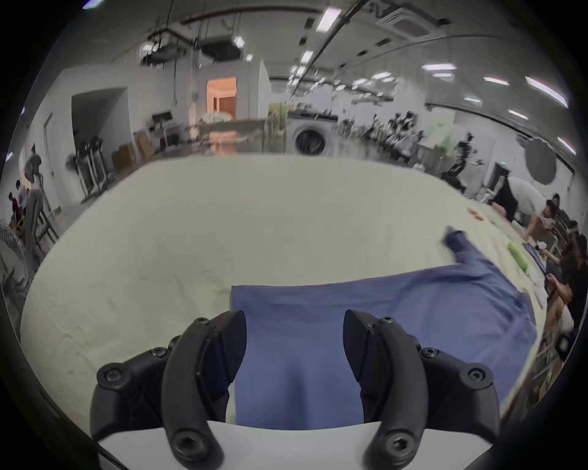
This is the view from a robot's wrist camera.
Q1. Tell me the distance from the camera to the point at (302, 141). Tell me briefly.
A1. The depth is 186 cm.

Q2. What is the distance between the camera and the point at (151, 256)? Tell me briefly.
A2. Depth: 25 cm.

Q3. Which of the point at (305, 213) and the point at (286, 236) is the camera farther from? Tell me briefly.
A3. My answer is the point at (305, 213).

